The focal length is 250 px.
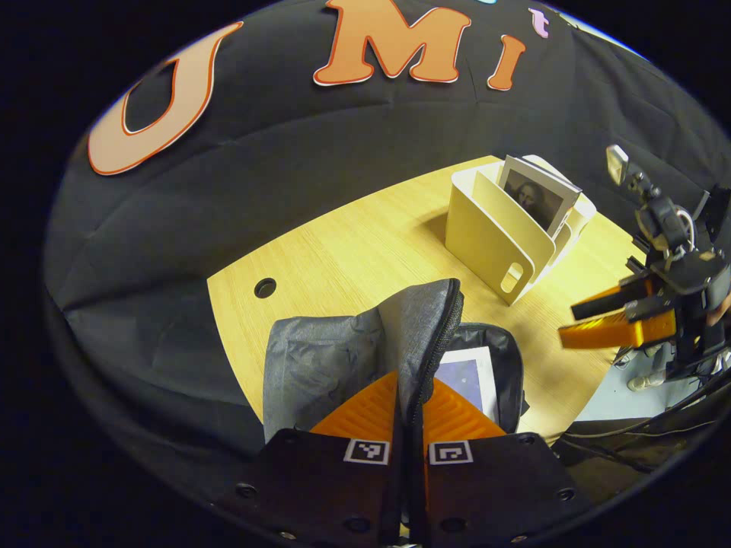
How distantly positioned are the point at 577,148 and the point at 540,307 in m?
0.862

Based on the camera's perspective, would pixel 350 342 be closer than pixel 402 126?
Yes

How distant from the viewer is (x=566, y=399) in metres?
0.262

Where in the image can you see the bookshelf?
(502,236)

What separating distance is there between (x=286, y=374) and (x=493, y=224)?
0.440 metres

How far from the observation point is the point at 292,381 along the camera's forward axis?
34.3 centimetres

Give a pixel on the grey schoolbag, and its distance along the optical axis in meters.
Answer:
(323,365), 0.356 meters

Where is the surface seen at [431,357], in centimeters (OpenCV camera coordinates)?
(3.3, 4.9, 11.4)

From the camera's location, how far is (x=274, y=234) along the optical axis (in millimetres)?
609

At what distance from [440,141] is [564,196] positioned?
44.3cm

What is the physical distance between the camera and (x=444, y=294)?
5.23 inches

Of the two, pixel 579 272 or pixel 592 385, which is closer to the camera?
pixel 592 385

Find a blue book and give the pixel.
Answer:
[464, 377]

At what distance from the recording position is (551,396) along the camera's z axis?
0.279 metres

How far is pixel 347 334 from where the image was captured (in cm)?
38.4

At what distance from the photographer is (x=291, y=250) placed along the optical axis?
59.2 centimetres

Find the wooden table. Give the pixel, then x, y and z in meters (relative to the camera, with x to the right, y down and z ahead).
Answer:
(346, 259), at (-0.044, -0.038, 0.544)

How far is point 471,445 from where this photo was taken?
5.6cm

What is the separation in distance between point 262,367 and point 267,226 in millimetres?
375

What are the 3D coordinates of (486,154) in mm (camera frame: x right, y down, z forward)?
(446, -536, 752)

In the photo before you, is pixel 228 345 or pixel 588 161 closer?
pixel 228 345
